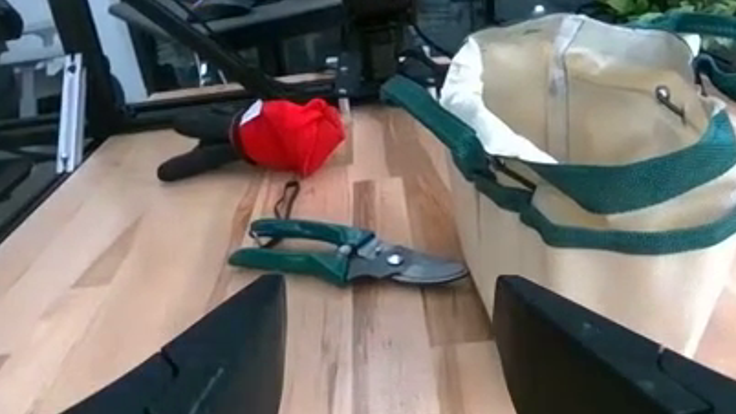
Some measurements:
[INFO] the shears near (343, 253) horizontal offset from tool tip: left by 0.5 inches
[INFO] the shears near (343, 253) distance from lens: 16.2 inches
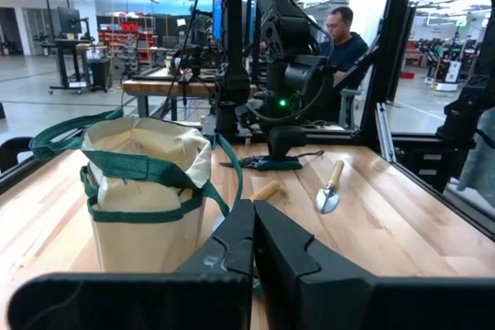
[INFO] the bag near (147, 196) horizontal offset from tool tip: left by 3.0 inches
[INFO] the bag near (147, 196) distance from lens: 9.6 inches
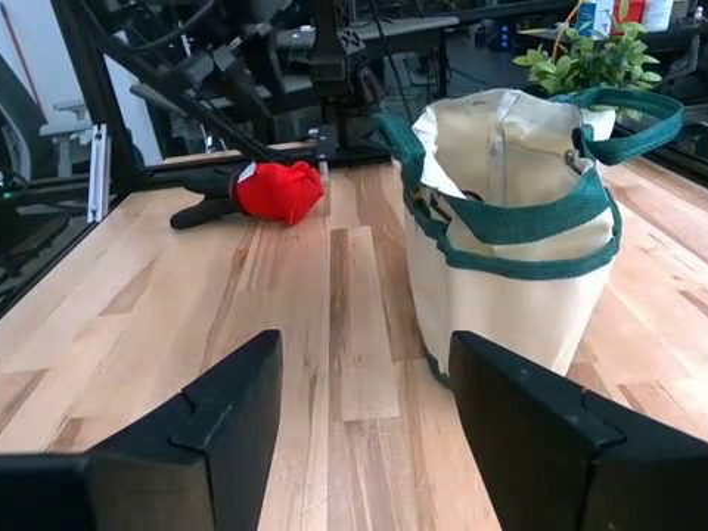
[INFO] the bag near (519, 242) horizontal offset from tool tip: right by 3.1 inches
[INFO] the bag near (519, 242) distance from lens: 8.8 inches
